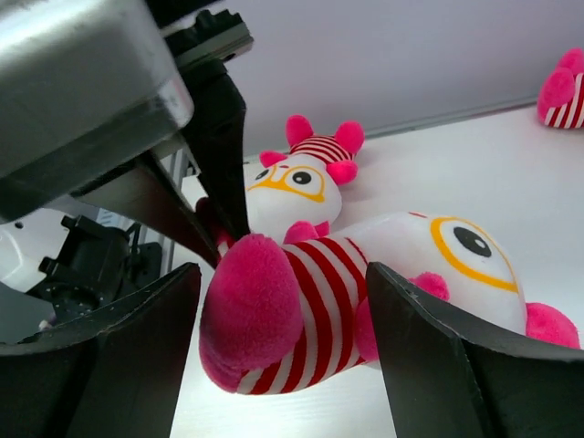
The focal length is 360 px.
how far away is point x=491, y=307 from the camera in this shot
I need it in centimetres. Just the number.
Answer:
15.5
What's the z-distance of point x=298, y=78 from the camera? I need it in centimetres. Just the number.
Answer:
54.3
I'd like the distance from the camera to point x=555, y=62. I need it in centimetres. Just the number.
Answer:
55.9
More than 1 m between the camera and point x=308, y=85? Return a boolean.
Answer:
false
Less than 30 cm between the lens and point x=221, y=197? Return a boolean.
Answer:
true
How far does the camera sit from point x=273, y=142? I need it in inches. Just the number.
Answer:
24.8
